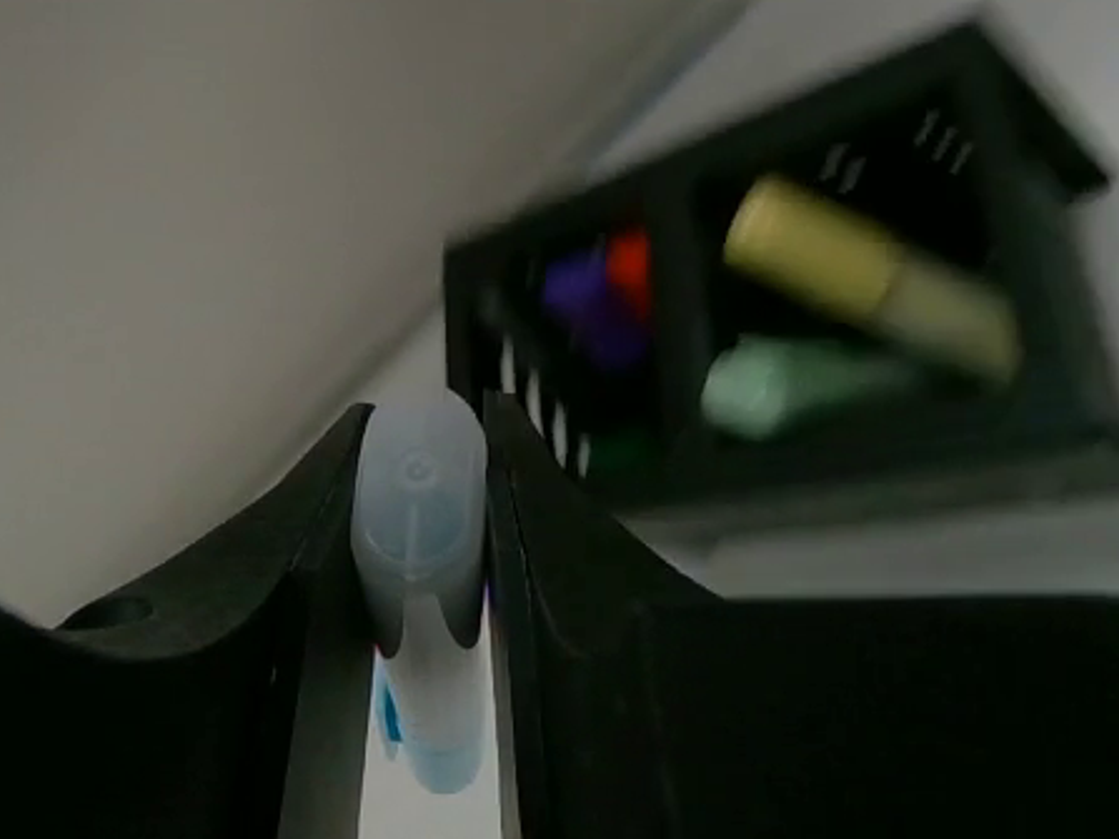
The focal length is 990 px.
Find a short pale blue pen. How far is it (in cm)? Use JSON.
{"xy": [421, 522], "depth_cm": 11.3}
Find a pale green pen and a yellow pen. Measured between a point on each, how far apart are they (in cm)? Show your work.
Pale green pen: pixel (789, 386), depth ~ 24.0 cm
Yellow pen: pixel (872, 281), depth ~ 24.1 cm
Offset across the image ~ 3.3 cm
Depth offset = 24.1 - 24.0 = 0.1 cm
Total distance = sqrt(offset across the image**2 + depth offset**2) = sqrt(3.3**2 + 0.1**2) = 3.3 cm
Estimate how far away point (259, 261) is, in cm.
52.2
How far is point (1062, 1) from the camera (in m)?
0.339
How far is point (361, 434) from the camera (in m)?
0.123
